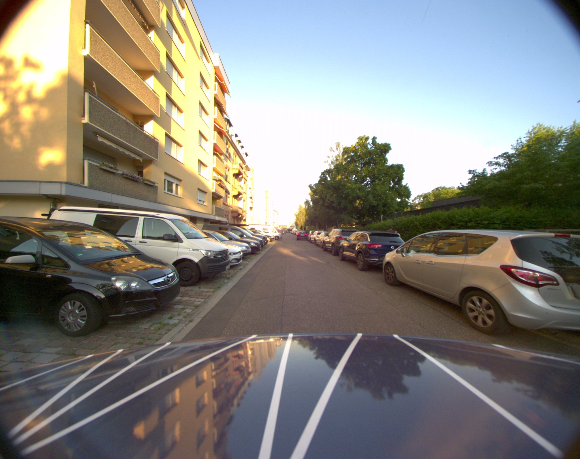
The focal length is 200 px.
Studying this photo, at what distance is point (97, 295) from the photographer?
9.49 feet

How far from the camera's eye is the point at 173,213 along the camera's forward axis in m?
13.9

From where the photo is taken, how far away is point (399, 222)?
15.0 meters

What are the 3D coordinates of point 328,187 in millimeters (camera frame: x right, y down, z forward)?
(4437, -5287, 24355)

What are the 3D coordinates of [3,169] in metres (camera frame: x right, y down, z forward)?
(-10.93, -2.36, 7.73)

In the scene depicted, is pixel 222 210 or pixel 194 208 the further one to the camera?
pixel 222 210

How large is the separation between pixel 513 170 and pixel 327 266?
1082 centimetres

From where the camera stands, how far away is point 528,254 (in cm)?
276

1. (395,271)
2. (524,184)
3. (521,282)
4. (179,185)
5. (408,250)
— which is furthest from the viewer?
(179,185)

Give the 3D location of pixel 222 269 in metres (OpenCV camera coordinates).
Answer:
(-2.00, 1.10, 5.94)

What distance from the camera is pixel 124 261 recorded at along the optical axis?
4191 millimetres

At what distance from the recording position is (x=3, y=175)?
7740 millimetres

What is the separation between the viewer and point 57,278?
9.45ft

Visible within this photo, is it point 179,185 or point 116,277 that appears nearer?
point 116,277

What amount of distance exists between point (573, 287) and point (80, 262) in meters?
7.12

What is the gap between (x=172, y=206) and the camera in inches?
589

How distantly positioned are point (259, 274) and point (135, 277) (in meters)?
4.80

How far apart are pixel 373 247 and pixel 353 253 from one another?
141 cm

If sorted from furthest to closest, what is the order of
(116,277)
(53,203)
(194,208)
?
(194,208), (53,203), (116,277)

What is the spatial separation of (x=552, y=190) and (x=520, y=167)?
1897mm

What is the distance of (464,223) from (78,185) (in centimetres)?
1659

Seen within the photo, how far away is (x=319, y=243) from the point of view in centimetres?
1906

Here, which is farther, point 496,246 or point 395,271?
point 395,271
